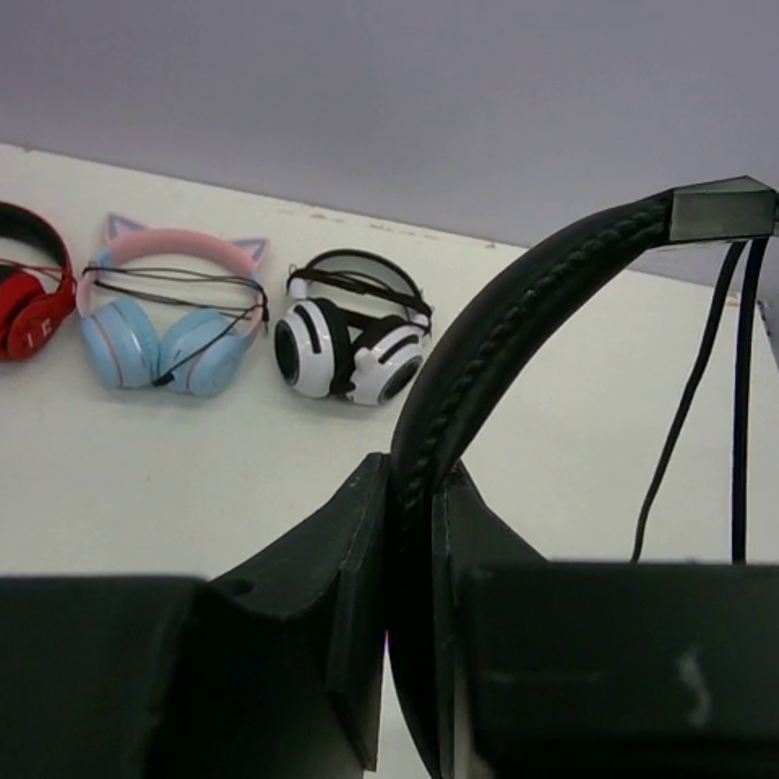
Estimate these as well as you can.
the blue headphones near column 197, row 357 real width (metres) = 0.169
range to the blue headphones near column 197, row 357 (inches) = 22.5
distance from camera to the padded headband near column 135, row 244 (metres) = 0.656
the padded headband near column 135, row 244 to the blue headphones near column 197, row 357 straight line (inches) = 7.1
